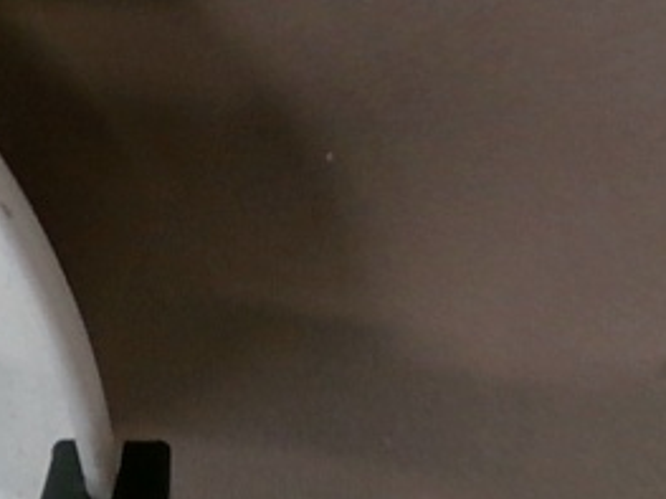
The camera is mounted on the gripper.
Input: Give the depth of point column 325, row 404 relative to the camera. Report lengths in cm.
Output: 19.0
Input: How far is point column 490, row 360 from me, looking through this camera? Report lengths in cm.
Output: 17.8
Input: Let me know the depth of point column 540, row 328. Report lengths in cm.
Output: 17.3
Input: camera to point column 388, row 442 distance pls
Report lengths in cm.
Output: 19.0
